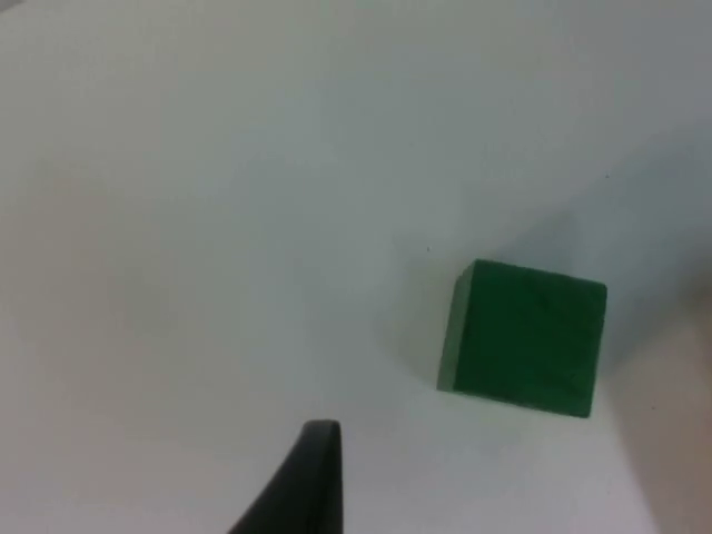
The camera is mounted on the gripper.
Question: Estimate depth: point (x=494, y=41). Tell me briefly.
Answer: Along the camera's viewing axis, point (x=494, y=41) is 31.9 centimeters out.

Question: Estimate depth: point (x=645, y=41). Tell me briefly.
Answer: Along the camera's viewing axis, point (x=645, y=41) is 31.8 centimeters out.

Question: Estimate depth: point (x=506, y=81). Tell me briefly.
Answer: Along the camera's viewing axis, point (x=506, y=81) is 31.5 centimeters out.

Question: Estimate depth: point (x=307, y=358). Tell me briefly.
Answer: Along the camera's viewing axis, point (x=307, y=358) is 29.1 centimeters out.

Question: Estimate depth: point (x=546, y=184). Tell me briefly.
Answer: Along the camera's viewing axis, point (x=546, y=184) is 30.5 centimeters out.

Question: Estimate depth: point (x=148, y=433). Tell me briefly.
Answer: Along the camera's viewing axis, point (x=148, y=433) is 28.5 centimeters out.

